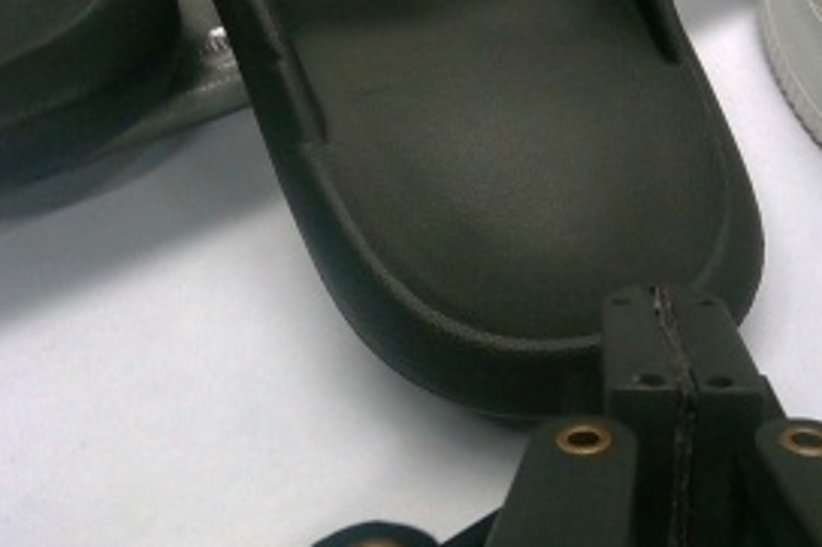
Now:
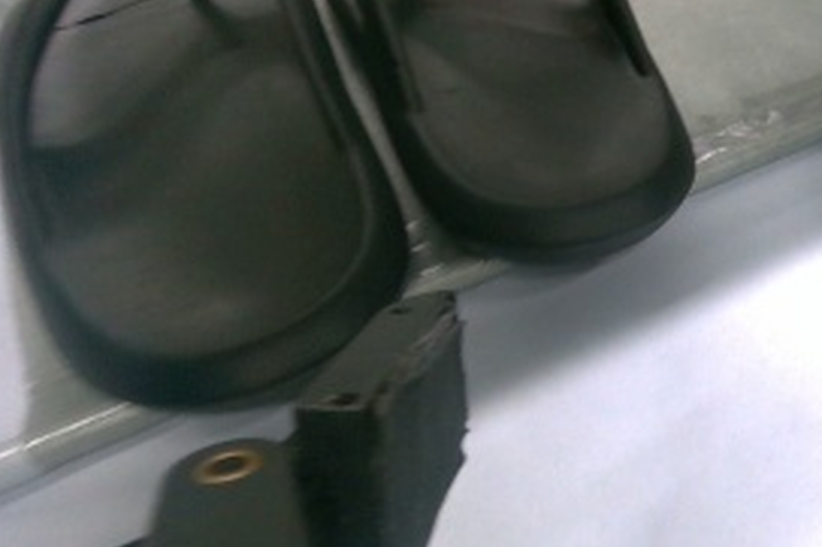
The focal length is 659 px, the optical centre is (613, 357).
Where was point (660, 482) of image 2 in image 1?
hidden
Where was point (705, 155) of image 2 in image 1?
out of view
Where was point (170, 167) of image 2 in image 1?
out of view
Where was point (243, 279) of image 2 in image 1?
out of view
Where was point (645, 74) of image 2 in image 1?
out of view
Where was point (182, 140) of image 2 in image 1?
out of view
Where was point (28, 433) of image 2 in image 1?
out of view
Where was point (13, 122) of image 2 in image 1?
out of view
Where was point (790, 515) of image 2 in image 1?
hidden
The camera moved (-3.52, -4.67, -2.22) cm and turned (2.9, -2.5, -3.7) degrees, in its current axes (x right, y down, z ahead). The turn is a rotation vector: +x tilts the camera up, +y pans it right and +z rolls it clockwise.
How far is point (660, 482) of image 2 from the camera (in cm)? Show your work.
Same point in image 1: hidden, so can't triangulate
Estimated depth ≈ 17.2 cm
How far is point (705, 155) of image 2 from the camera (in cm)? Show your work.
Same point in image 1: out of view, so can't triangulate
Estimated depth ≈ 24.0 cm
